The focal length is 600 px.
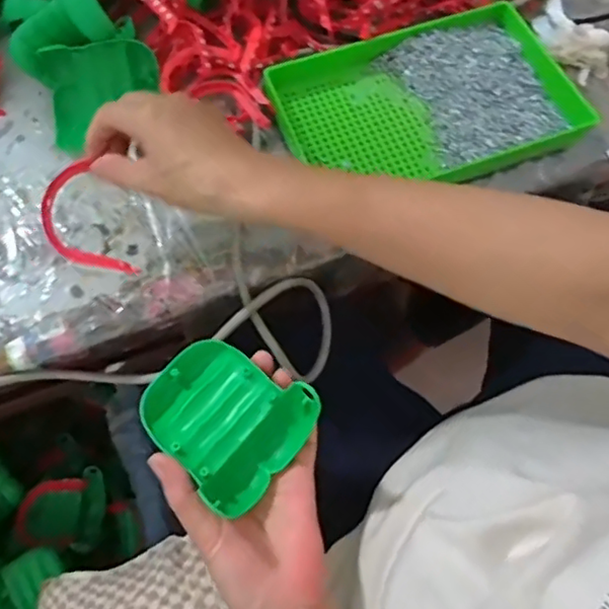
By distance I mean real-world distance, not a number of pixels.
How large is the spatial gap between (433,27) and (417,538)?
41.6 centimetres

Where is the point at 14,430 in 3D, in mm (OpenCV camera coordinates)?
(-401, 166, 826)

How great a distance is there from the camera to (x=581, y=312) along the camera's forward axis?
37.0 centimetres

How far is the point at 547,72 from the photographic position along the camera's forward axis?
21.16 inches

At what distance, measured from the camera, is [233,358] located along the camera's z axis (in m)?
0.42

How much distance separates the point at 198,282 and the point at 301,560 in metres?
0.20

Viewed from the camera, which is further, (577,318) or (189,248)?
(189,248)

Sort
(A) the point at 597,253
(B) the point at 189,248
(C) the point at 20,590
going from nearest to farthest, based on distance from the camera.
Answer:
(A) the point at 597,253 < (B) the point at 189,248 < (C) the point at 20,590

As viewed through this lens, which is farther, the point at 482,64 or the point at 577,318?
the point at 482,64

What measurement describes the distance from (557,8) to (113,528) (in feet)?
2.52

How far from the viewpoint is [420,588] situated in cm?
40.9

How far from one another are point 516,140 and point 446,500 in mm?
282

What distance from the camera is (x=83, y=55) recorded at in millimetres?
466

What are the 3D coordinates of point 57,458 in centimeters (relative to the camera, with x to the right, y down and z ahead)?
(-34.7, 20.5, 84.7)

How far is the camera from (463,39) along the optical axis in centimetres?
54.3

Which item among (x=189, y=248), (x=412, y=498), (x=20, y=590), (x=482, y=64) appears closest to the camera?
(x=412, y=498)

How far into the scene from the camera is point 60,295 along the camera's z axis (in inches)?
18.34

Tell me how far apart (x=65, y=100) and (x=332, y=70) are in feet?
0.80

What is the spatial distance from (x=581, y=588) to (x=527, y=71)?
419 mm

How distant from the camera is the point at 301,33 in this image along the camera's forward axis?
542mm

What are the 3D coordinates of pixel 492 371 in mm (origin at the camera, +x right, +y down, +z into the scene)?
(185, 59, 658)

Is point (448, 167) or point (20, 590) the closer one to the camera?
point (448, 167)

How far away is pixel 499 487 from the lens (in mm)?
409
